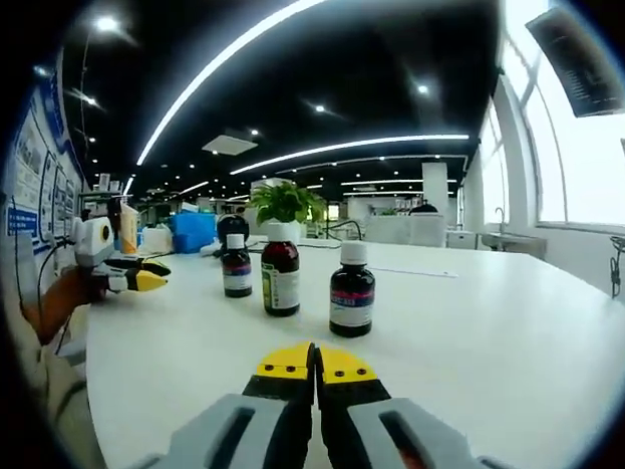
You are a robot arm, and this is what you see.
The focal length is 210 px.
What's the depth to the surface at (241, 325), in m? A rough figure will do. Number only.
0.2
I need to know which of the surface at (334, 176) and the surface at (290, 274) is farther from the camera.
surface at (334, 176)
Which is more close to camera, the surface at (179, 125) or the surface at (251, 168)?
surface at (179, 125)
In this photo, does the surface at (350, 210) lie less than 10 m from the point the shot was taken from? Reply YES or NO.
YES
